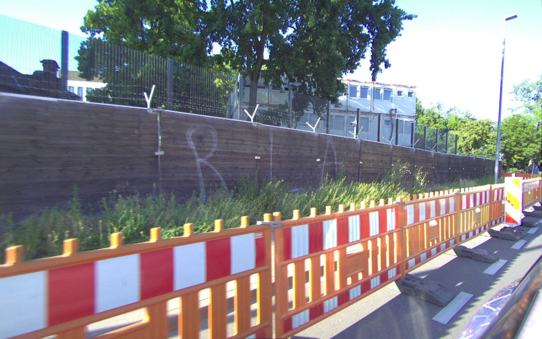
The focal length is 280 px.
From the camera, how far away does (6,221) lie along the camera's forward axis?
162 inches

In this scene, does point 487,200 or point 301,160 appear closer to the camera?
point 487,200

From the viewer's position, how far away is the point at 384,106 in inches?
1032

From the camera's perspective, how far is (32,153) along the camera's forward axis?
443cm

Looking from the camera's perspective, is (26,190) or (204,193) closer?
(26,190)

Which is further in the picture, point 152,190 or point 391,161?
point 391,161

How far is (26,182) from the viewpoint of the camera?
4390 mm

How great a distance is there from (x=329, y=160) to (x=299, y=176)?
149 centimetres

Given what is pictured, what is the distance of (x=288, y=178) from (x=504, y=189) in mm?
5317

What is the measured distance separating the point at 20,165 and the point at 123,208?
1628mm

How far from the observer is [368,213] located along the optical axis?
25.3 feet

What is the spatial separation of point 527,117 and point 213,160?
2965 inches

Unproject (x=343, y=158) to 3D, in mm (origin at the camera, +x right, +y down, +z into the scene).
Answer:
(2584, -245, 9476)

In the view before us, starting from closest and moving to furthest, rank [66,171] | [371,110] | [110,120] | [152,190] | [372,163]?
[66,171] < [110,120] < [152,190] < [372,163] < [371,110]

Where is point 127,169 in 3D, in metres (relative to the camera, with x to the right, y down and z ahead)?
(-2.65, 0.05, 5.30)

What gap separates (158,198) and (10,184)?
7.28 feet

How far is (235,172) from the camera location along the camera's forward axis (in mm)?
6847

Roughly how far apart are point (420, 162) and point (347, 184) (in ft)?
24.2

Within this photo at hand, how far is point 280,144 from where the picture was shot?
786cm

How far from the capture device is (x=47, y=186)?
4560 mm

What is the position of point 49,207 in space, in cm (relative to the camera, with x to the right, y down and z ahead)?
(-322, 58, 414)

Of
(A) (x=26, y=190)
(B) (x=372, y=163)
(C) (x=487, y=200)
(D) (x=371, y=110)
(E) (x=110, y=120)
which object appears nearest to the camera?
(A) (x=26, y=190)

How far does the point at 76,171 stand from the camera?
4799 mm
